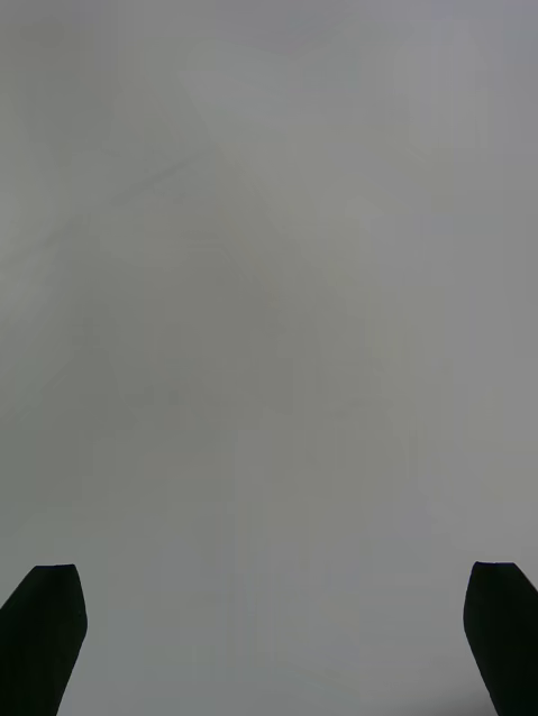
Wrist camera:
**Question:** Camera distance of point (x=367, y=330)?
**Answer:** Depth: 319 millimetres.

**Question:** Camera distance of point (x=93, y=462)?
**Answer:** Depth: 341 millimetres.

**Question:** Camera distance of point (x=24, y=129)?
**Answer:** Depth: 444 millimetres.

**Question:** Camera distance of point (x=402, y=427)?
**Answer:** Depth: 298 millimetres.

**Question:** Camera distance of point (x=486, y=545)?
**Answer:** Depth: 271 millimetres.

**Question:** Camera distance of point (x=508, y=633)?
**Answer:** Depth: 83 millimetres.

